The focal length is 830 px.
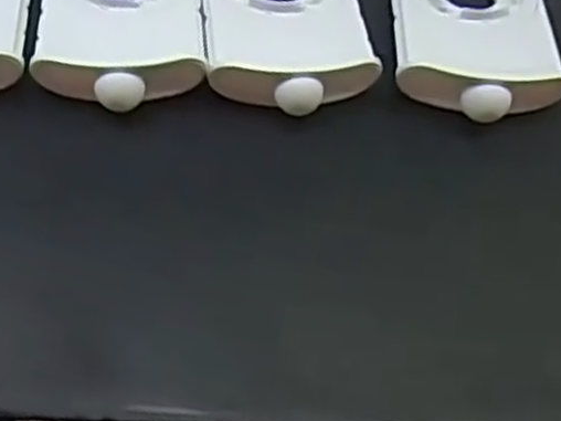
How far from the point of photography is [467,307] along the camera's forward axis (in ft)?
0.840

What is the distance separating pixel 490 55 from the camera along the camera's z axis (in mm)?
296

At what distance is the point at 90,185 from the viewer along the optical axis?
0.269m

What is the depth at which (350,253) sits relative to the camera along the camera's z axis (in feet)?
0.872

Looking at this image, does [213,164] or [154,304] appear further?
[213,164]

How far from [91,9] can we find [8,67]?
1.57 inches

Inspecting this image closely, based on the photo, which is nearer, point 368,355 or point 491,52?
point 368,355

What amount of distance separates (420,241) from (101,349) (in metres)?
0.107

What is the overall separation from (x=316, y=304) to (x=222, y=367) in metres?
0.036

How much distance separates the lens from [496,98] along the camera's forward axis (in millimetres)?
282

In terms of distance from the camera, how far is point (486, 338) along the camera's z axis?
0.250 metres

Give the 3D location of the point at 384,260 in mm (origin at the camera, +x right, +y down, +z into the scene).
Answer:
(33, 16, 265)

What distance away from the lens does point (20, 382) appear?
0.748ft

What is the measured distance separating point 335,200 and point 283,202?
1.7 cm

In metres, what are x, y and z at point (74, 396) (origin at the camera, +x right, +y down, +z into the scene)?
(-0.058, 0.052, 0.228)

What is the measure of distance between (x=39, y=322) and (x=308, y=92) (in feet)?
0.379

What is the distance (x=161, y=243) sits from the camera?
260mm

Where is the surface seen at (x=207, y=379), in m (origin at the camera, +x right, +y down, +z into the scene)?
(-0.021, 0.049, 0.237)

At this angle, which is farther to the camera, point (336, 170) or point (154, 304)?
point (336, 170)

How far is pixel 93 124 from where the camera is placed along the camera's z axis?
0.280 m

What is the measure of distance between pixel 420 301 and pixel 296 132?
73 millimetres
